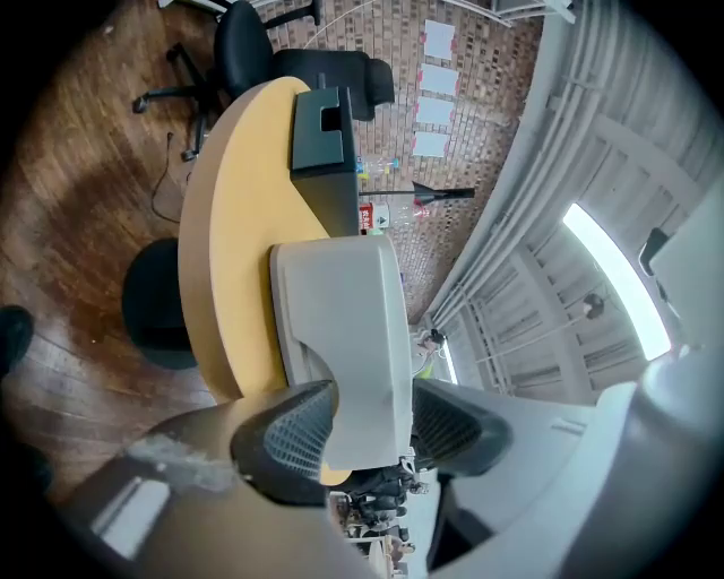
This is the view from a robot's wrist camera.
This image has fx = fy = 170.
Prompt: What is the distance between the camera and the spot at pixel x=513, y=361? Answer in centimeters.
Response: 193.7

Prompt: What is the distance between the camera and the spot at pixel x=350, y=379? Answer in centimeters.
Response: 9.6

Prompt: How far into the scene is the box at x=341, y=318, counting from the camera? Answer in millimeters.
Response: 95

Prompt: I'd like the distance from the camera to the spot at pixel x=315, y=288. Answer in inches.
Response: 3.6

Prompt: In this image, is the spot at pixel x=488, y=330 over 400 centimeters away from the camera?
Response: nope

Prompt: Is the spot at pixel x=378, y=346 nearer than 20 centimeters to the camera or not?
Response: yep

